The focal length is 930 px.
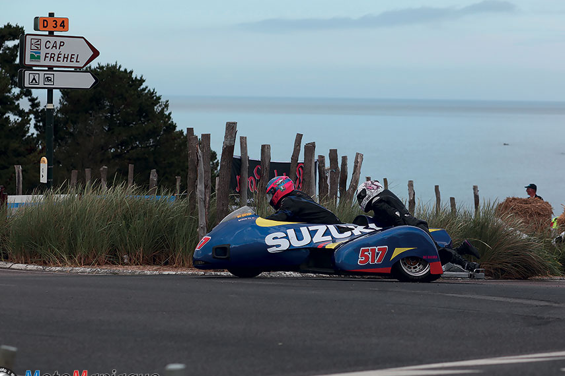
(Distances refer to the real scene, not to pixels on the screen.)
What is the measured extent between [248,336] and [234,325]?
657 millimetres

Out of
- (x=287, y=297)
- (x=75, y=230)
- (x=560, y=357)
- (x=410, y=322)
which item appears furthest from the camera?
(x=75, y=230)

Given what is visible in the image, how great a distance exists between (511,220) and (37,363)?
1489 cm

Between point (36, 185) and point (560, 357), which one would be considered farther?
point (36, 185)

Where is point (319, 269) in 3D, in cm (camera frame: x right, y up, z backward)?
(57, -127, -1448)

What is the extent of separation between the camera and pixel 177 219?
691 inches

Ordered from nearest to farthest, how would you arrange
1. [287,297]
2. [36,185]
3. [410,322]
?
[410,322] < [287,297] < [36,185]

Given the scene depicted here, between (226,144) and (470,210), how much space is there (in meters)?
6.00

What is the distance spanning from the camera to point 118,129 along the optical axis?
53680 millimetres

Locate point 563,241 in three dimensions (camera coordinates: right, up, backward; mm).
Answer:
(6455, -1222, -21332)

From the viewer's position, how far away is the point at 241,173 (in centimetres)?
1923

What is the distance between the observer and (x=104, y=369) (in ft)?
23.2

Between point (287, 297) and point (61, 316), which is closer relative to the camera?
point (61, 316)

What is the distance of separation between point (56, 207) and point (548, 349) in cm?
1133

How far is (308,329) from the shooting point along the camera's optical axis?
29.6 feet

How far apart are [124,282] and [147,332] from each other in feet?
15.9

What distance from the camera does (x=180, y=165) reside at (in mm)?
54066

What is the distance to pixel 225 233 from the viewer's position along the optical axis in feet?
46.8

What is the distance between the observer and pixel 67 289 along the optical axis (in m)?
12.1

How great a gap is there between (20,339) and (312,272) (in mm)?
6788

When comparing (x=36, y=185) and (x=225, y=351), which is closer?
(x=225, y=351)

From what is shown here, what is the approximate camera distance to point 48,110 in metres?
20.2

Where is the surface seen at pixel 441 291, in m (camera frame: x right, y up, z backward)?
(2.16, -1.42, -12.68)
